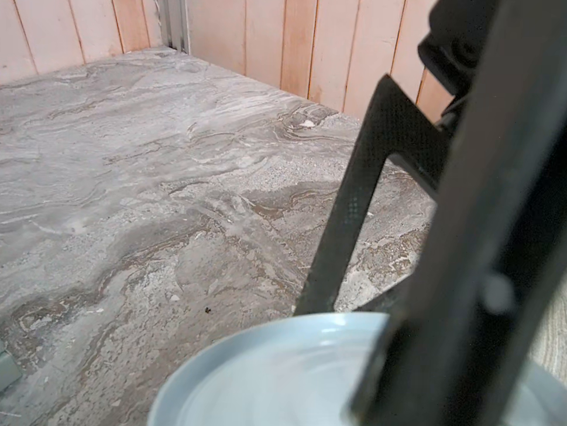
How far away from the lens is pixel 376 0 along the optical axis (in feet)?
1.86

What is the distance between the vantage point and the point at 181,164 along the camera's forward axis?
0.45m

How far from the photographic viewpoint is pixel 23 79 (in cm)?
56.8

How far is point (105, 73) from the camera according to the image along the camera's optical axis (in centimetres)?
60.6

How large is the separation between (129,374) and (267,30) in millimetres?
567

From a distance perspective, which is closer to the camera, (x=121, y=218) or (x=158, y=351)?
(x=158, y=351)

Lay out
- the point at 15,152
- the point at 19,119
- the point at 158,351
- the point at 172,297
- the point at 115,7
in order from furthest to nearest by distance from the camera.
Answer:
the point at 115,7 > the point at 19,119 > the point at 15,152 > the point at 172,297 > the point at 158,351

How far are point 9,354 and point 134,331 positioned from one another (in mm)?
63

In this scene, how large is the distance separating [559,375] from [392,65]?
470 millimetres

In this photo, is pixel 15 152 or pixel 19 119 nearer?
pixel 15 152

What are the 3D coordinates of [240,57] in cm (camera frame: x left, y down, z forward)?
(6.6, -25.4, 73.2)

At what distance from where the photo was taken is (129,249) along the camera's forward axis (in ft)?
1.12

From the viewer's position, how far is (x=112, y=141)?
1.541 feet

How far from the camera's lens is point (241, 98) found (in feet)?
1.93

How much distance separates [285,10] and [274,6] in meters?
0.02

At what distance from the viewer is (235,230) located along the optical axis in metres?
0.37

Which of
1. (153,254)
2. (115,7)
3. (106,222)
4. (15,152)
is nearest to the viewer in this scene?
(153,254)

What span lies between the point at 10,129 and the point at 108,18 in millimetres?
283

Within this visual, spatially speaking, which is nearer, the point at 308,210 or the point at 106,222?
the point at 106,222

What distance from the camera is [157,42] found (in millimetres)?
766

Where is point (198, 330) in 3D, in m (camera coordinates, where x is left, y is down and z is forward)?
(0.055, 0.076, 0.286)

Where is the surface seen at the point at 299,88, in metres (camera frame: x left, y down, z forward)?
(-0.034, -0.199, 0.698)

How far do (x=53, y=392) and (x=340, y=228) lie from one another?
0.22 meters
